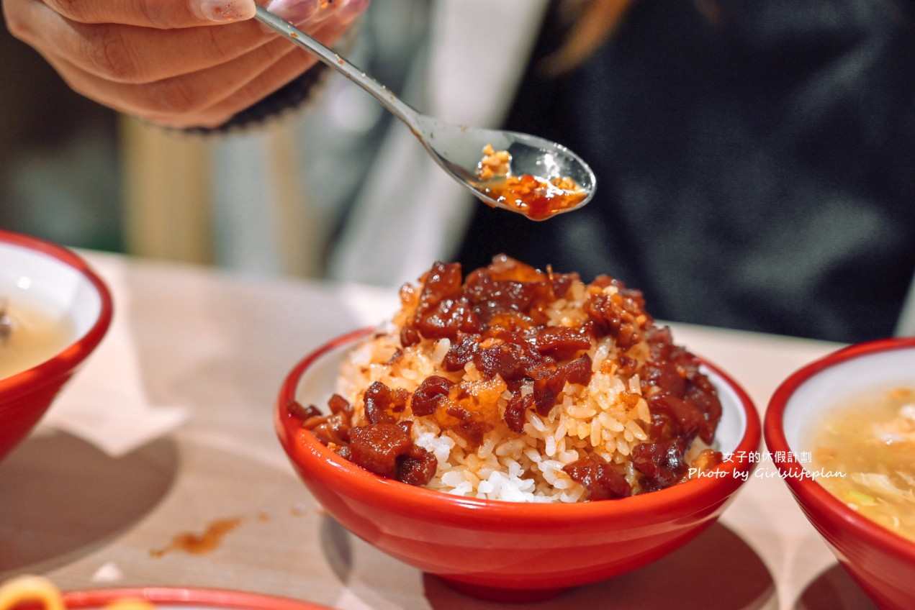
### The bowl of rice topped with pork @ (517,431): how long? No need to be exact.
12 centimeters

